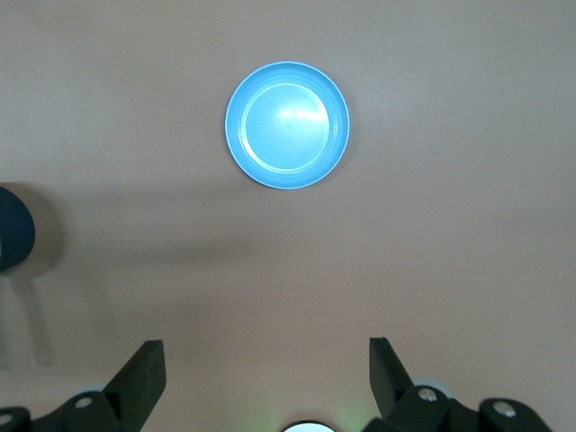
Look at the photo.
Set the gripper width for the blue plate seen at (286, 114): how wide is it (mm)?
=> Roughly 198 millimetres
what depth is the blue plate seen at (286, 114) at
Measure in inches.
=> Roughly 22.2 inches
